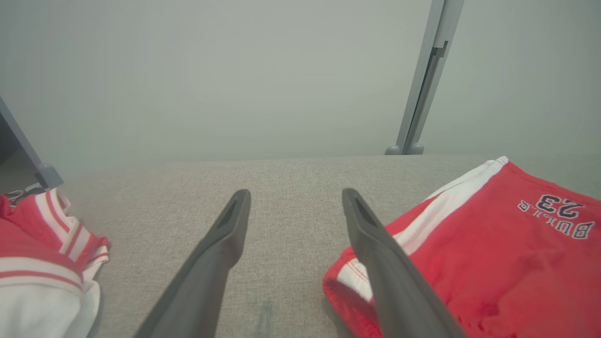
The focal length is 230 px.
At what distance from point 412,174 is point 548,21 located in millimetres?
600

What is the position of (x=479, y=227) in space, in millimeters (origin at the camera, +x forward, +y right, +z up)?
(192, 151, -41)

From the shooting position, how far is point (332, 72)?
0.53 metres

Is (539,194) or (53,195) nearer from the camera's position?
(53,195)

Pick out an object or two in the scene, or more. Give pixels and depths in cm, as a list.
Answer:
- shorts [492, 254]: 17.0 cm

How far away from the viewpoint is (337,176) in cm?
30.2

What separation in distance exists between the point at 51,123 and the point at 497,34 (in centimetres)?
108.3

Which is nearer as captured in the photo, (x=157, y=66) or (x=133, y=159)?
(x=157, y=66)

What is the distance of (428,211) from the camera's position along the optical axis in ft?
0.63

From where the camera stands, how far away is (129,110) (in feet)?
1.74

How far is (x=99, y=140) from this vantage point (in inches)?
22.06

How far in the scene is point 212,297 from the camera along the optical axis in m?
0.07

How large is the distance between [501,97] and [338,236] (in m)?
0.69

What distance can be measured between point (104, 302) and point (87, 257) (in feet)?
0.14

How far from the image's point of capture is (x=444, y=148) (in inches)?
26.89

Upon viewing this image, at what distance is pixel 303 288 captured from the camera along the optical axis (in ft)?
0.56

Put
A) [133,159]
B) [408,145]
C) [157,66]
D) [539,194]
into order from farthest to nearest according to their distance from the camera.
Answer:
[408,145], [133,159], [157,66], [539,194]

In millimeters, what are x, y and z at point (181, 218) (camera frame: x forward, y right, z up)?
(233, -122, -39)
